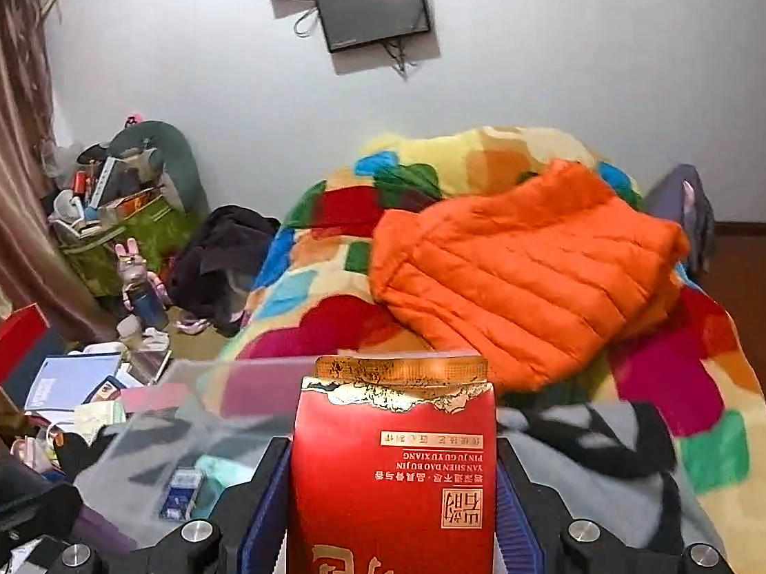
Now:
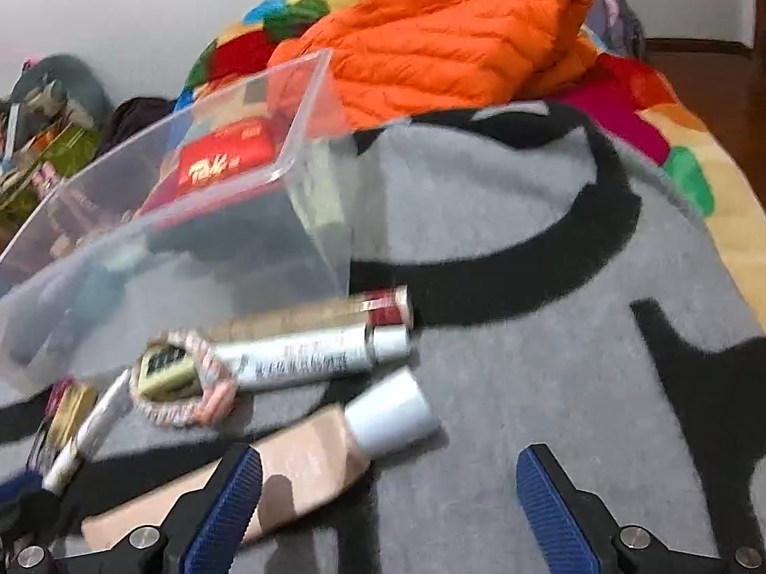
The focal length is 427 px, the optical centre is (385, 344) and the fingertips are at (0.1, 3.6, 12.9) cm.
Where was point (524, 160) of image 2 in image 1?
[608, 492]
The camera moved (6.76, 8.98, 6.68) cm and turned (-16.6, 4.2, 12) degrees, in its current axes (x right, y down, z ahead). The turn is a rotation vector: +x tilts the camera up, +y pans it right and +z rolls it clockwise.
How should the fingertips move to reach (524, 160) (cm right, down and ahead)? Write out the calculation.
Same point in image 1: (608, 492)
Lens distortion: too large to triangulate
Estimated depth ≈ 19.1 cm
Right of the camera ≈ 6.9 cm
Down from the camera ≈ -9.2 cm
Offset = (right, down, depth) - fingertips = (6.9, -9.2, 19.1) - (0.1, 3.6, 12.9) = (6.8, -12.8, 6.2) cm
Would the fingertips close on that exact spot? no
